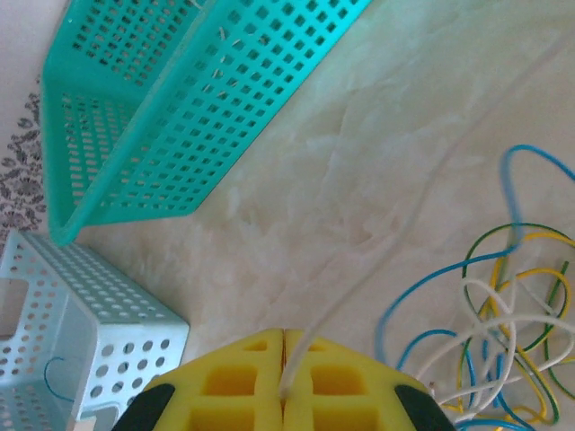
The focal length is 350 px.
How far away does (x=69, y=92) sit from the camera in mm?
365

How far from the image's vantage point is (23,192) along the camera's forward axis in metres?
0.470

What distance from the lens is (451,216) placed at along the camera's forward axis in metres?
0.179

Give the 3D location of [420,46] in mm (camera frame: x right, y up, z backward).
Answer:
(83, 102, -208)

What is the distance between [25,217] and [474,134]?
0.560 metres

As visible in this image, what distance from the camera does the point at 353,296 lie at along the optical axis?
0.676 feet

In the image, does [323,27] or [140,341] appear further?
[140,341]

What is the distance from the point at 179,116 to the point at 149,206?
8.8 cm

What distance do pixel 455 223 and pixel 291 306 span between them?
114mm

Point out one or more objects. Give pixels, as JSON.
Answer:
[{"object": "blue wire", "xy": [46, 381]}, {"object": "thin white cable", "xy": [361, 281]}]

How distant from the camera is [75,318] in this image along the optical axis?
0.443 metres

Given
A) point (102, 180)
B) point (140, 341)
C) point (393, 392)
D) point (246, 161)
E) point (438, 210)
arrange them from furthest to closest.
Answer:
point (246, 161) → point (140, 341) → point (102, 180) → point (438, 210) → point (393, 392)

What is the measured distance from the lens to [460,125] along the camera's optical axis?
18.5 cm

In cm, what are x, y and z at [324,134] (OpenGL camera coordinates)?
(3.0, 5.8, -24.3)

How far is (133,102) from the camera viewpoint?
0.410 m

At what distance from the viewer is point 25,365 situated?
449 mm

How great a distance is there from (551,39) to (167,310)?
1.038 ft

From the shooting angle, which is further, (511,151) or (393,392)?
(511,151)
